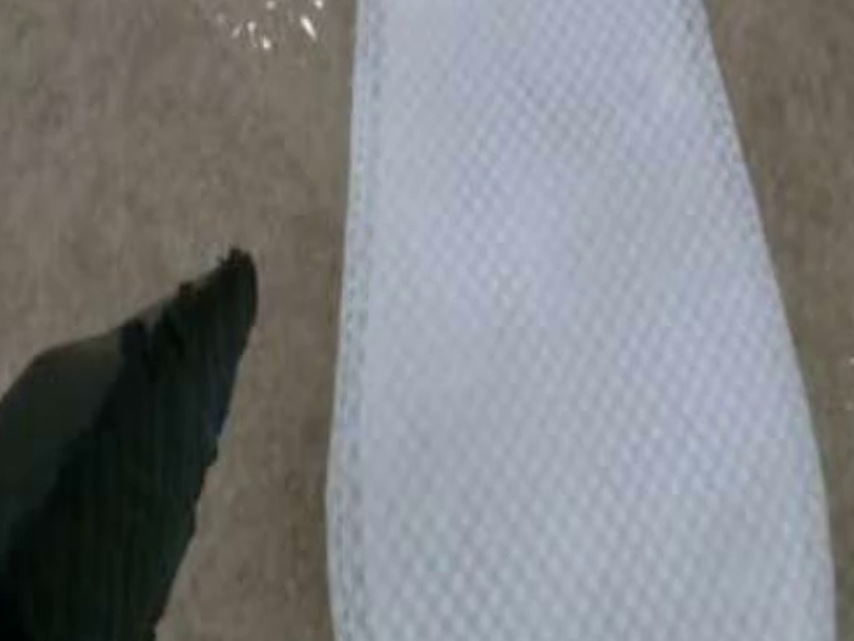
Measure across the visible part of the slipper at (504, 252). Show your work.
Actual size: about 9.8 cm
Opposite edges: (344, 257), (765, 244)
Size in pixels = sqrt((765 - 344)^2 + (257 - 244)^2) = 421 px
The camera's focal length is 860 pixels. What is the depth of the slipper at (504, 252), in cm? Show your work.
Depth = focal length * actual size / size in pixels = 860 * 9.8 / 421 = 20.0 cm
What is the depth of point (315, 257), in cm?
21.4
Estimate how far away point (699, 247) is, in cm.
19.7
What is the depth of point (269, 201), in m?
0.219
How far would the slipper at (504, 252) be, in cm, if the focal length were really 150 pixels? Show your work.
Depth = focal length * actual size / size in pixels = 150 * 9.8 / 421 = 3.5 cm
